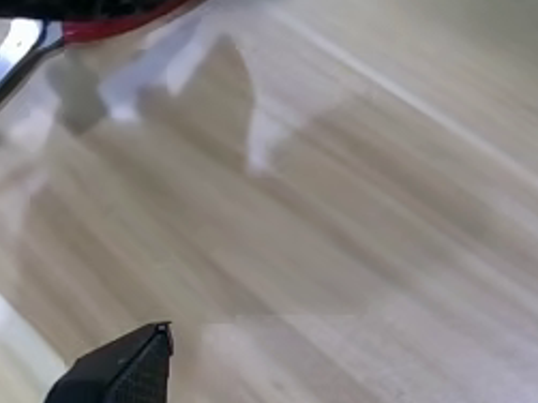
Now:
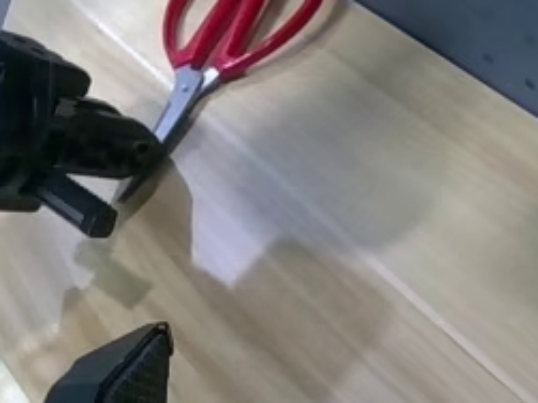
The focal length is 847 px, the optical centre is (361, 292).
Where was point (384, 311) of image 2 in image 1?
[297, 74]
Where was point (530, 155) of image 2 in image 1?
out of view
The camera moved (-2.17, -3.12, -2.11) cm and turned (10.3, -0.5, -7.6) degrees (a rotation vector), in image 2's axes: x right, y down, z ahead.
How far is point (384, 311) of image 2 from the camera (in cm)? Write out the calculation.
Same point in image 1: (297, 74)
Lens distortion: small
Corrected for the turn = (297, 74) rotated by (-10.3, 0.5, 7.6) degrees = (325, 225)
Shift in y = 225 - 311 = -86 px
Pixels from centre = 225 - 292 = -67 px
Depth = (focal length * move down - pixels from centre * move ahead) / shift = (847 * (-3.12) - (-67) * (-2.11)) / (-86) = (-2642.64 - 141.37) / (-86) = -2784.01 / (-86) = 32.4 cm
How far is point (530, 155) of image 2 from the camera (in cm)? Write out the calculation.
Same point in image 1: out of view, so can't triangulate
Depth by eye: about 34.1 cm
